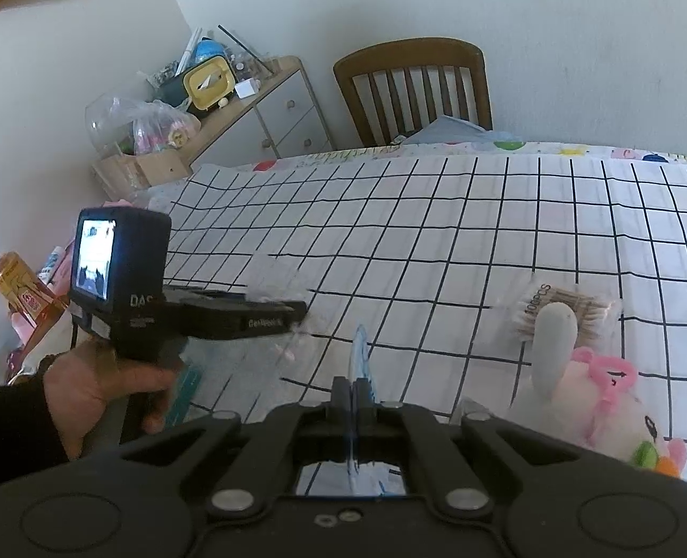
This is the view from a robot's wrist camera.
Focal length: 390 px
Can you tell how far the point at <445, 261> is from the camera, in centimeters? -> It's 35.0 cm away.
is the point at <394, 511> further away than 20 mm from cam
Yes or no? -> yes
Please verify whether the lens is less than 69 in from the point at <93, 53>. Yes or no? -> yes
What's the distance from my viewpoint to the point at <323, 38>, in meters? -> That's 1.047 m.
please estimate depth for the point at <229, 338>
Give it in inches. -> Maybe 9.5 in.
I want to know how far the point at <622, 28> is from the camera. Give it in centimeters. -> It's 69.1 cm away.
